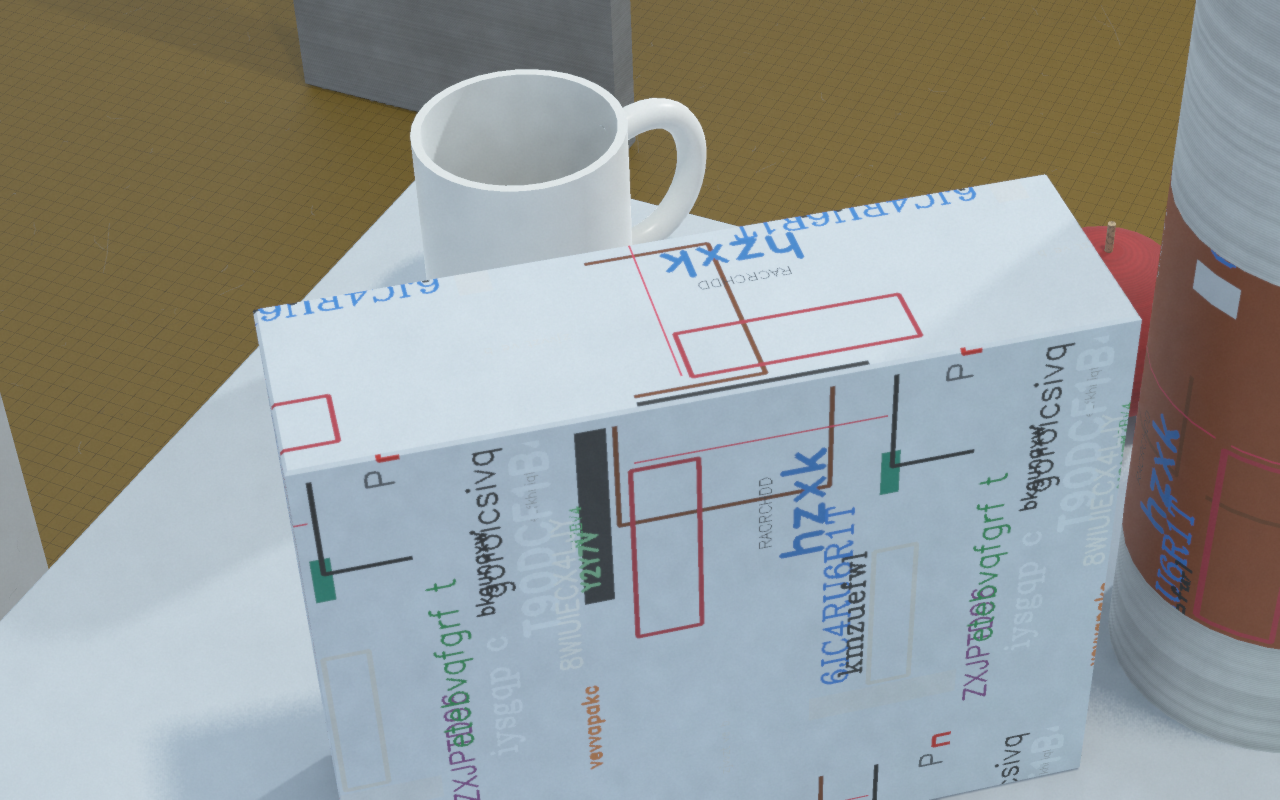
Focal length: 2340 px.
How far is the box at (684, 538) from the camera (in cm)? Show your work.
Real size ≈ 19.6 cm
Endpoints: (305, 603), (1121, 464)
Size in pixels = sqrt((1121 - 305)^2 + (603 - 464)^2) = 828 px
Depth = focal length * real size / size in pixels = 2340 * 19.6 / 828 = 55.4 cm
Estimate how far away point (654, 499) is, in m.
0.532
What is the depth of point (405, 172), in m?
2.218
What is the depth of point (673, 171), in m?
2.206
